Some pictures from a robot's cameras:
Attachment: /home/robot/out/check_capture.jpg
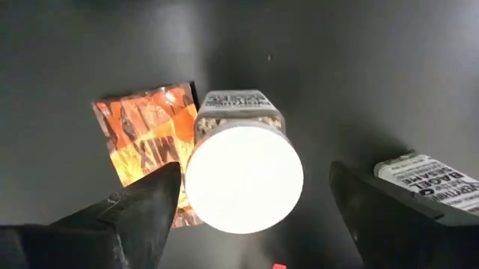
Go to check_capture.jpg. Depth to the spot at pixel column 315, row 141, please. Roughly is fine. The depth is 8 inches.
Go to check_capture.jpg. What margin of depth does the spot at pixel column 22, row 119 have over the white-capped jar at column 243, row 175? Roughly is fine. 4 inches more distance.
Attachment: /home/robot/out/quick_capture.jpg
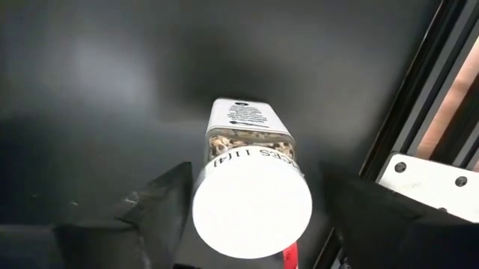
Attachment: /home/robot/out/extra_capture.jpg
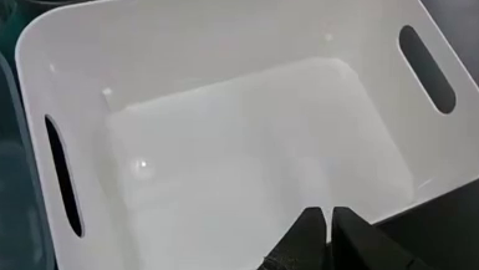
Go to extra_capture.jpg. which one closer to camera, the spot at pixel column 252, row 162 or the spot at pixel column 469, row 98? The spot at pixel column 469, row 98 is in front.
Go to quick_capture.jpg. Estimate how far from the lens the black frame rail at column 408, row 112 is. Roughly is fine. Roughly 7 inches.
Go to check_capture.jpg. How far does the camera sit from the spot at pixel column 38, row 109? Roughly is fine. Around 7 inches.
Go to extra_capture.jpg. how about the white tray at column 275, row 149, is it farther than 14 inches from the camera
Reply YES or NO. NO
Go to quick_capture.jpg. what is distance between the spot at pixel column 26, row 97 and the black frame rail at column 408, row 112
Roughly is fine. Just about 11 inches.
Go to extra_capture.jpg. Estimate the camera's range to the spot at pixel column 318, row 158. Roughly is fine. 10 inches from the camera.
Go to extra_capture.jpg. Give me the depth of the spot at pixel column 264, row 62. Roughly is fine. 11 inches.
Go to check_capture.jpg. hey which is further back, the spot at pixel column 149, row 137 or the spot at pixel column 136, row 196 The spot at pixel column 149, row 137 lies farther out.
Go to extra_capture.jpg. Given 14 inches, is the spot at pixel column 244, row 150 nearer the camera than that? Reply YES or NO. YES
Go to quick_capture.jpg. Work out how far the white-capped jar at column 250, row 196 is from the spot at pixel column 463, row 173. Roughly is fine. Just about 8 inches.
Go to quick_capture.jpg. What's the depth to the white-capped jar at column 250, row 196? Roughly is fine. Close to 4 inches.
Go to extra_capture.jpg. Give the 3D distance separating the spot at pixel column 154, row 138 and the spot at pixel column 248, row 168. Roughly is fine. ~2 inches
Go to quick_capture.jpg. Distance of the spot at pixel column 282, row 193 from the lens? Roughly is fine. Around 4 inches.
